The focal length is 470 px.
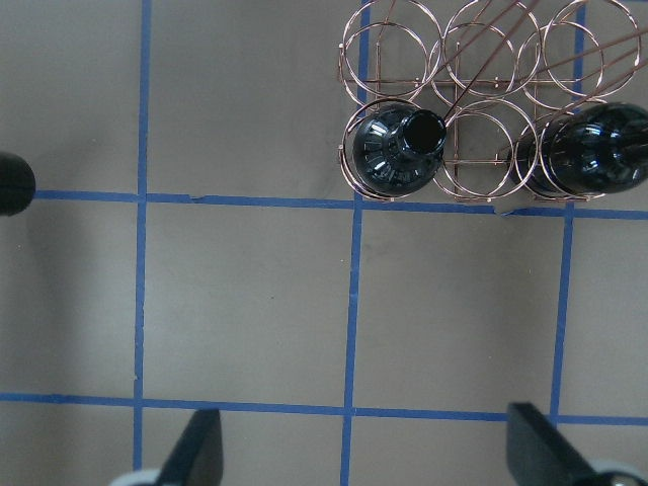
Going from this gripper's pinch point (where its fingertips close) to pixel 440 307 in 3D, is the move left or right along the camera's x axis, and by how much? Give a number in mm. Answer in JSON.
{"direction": "right", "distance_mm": 116}

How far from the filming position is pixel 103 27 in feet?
1.70

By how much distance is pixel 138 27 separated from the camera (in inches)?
20.42

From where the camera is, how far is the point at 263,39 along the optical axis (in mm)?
518

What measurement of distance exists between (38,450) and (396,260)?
0.48 m

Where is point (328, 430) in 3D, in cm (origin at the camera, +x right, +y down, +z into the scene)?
(-0.2, 22.3, 54.7)

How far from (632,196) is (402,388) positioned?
1.111 feet

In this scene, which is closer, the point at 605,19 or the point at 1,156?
the point at 1,156

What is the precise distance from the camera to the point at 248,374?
0.54 meters

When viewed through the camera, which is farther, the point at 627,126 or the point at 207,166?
the point at 207,166

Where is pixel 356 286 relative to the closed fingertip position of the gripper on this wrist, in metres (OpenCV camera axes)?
(0.020, -0.007, 0.376)

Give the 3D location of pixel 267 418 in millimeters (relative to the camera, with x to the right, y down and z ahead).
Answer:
(-73, 209, 547)

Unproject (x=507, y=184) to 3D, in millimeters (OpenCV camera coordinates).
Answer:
(199, -62, 524)

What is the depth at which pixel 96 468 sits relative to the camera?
1.814 feet

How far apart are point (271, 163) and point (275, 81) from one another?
9.1 centimetres

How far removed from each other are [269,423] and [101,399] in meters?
0.20

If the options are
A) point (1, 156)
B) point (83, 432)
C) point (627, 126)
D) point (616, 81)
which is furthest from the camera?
point (83, 432)

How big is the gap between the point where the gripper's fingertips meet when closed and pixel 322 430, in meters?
0.42

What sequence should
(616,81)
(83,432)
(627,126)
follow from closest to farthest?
1. (627,126)
2. (616,81)
3. (83,432)

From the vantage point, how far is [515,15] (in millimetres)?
515

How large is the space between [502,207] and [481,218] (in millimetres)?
27

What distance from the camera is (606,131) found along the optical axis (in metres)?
0.35

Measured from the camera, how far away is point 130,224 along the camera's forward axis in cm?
53.3

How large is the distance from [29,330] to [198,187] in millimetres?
260

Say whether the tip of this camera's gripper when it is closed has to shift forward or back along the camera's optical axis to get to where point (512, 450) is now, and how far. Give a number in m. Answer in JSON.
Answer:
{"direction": "back", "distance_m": 0.018}

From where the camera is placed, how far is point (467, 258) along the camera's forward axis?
53.1 centimetres

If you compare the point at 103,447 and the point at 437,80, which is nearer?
the point at 437,80
